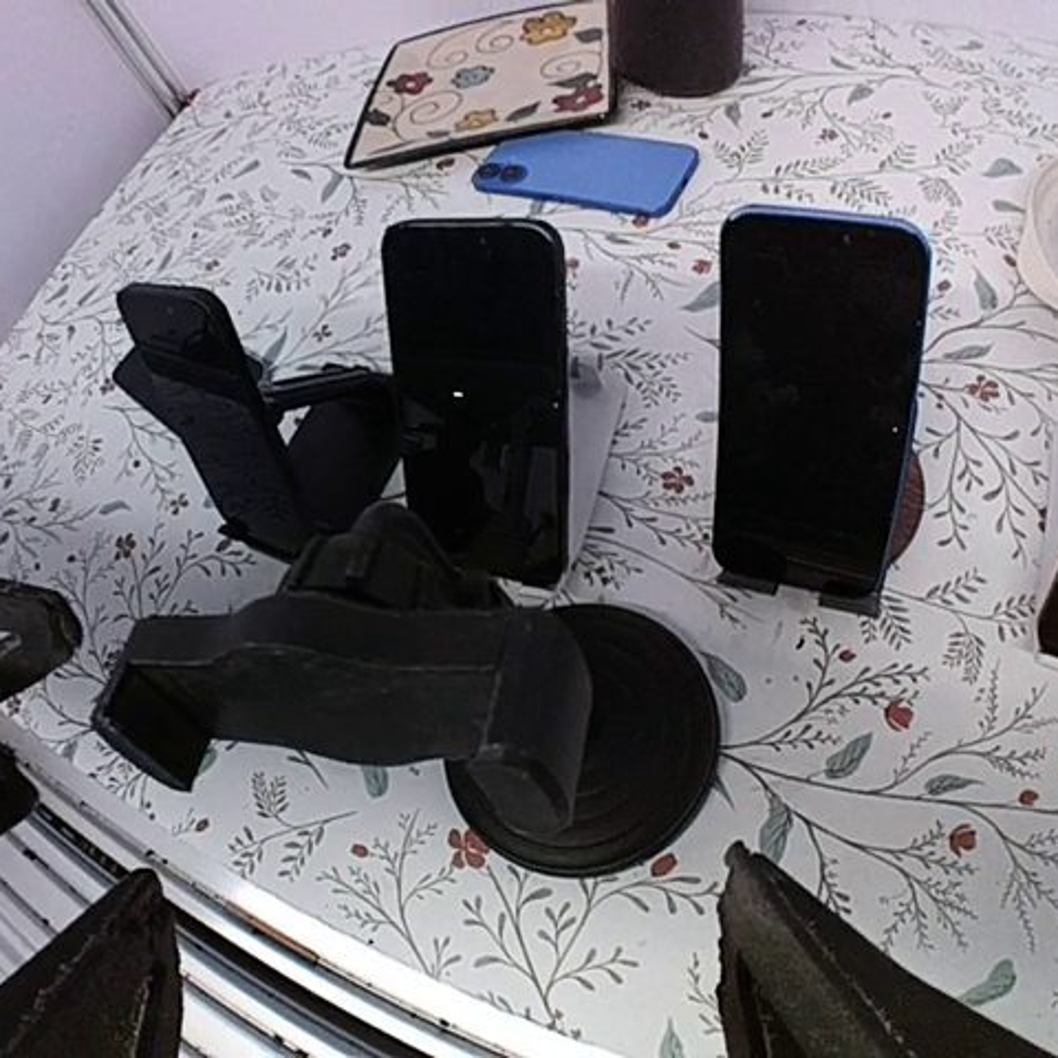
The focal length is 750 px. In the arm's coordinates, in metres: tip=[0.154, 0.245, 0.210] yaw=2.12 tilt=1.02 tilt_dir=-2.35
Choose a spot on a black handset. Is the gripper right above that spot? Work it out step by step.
Black handset: at (823, 287)
Where the gripper would land: (635, 907)
Offset right in the image: about 0.103 m
Offset up in the image: about 0.169 m
Image right, in the arm's axes = (cos(yaw), sin(yaw)) = (cos(2.12), sin(2.12)) = (-0.522, 0.853)
Image up, in the arm's axes = (-sin(yaw), cos(yaw)) = (-0.853, -0.522)
Move = offset right * image right + offset up * image up = 0.103 * (-0.522, 0.853) + 0.169 * (-0.853, -0.522) = (-0.198, 0.000) m
New position = tip + move = (0.154, 0.245) + (-0.198, 0.000) = (-0.044, 0.245) m
Distance to move = sqrt((-0.198)^2 + 0.000^2) = 0.198 m
Lined up (within 0.02 m)? 0.198 >= 0.02, so no
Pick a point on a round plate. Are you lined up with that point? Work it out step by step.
Round plate: at (651, 739)
Where the gripper would land: (635, 907)
Offset right in the image: about 0.013 m
Offset up in the image: about 0.064 m
Image right, in the arm's axes = (cos(yaw), sin(yaw)) = (cos(2.12), sin(2.12)) = (-0.522, 0.853)
Image up, in the arm's axes = (-sin(yaw), cos(yaw)) = (-0.853, -0.522)
Move = offset right * image right + offset up * image up = 0.013 * (-0.522, 0.853) + 0.064 * (-0.853, -0.522) = (-0.061, -0.022) m
New position = tip + move = (0.154, 0.245) + (-0.061, -0.022) = (0.093, 0.223) m
Distance to move = sqrt((-0.061)^2 + (-0.022)^2) = 0.065 m
Lined up (within 0.02 m)? 0.065 >= 0.02, so no
